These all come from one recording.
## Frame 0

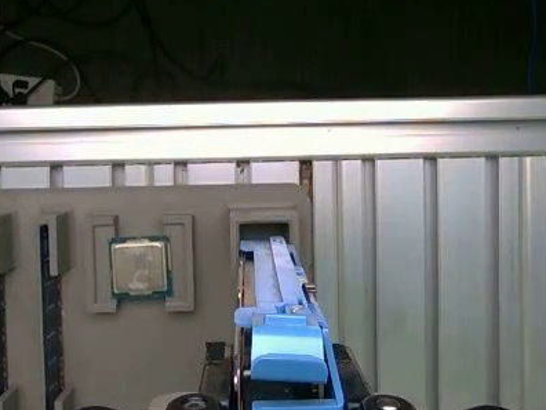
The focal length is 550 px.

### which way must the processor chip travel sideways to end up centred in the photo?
right

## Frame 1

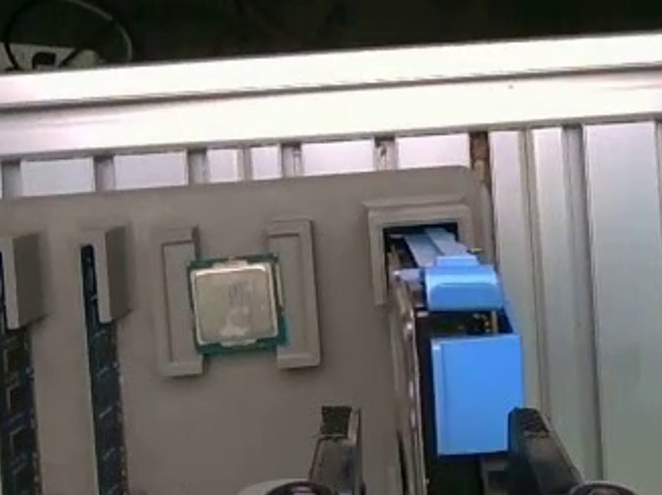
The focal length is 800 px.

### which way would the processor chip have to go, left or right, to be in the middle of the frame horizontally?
right

